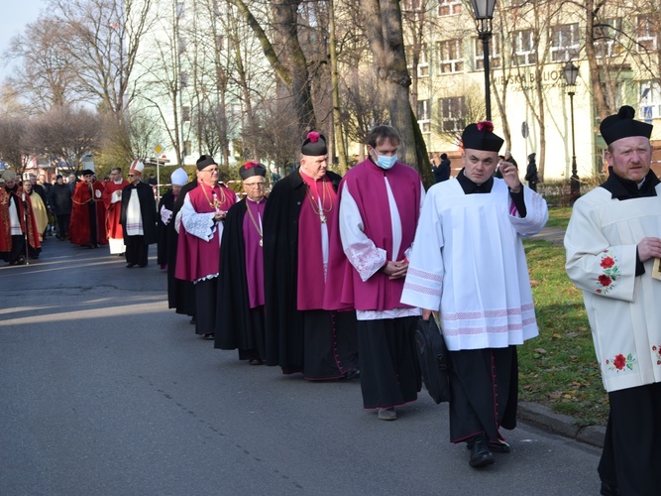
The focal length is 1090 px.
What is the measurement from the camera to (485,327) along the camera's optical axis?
6.40 metres

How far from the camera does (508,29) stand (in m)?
52.9

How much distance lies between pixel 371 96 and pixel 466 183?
2897cm

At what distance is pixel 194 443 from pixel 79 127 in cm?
5589

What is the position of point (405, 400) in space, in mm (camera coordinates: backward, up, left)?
(-7965, -1116, -552)

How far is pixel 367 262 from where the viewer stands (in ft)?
26.0

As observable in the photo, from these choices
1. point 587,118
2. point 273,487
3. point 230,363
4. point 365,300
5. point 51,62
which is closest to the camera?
point 273,487

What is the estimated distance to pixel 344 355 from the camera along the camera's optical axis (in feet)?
30.6

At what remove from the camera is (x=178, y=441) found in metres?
7.29

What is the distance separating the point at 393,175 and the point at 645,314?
313 centimetres

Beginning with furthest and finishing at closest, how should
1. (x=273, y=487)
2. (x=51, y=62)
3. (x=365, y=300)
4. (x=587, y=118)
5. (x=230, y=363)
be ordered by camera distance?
1. (x=51, y=62)
2. (x=587, y=118)
3. (x=230, y=363)
4. (x=365, y=300)
5. (x=273, y=487)

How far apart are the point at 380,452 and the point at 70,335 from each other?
6.61m

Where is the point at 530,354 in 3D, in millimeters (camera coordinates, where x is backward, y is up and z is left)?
(-9724, -955, -1795)

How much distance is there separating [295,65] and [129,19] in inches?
1667

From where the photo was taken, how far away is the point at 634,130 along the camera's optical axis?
535 cm

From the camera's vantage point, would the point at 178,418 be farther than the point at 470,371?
Yes

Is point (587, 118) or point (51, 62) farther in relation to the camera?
point (51, 62)

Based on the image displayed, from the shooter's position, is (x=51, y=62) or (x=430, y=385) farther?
(x=51, y=62)

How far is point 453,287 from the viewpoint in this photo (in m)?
6.52

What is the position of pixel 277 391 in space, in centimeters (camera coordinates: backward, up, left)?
(-909, -120, 44)

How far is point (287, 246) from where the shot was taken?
967 cm

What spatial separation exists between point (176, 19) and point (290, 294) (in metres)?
47.2

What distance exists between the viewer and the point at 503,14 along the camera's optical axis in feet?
156
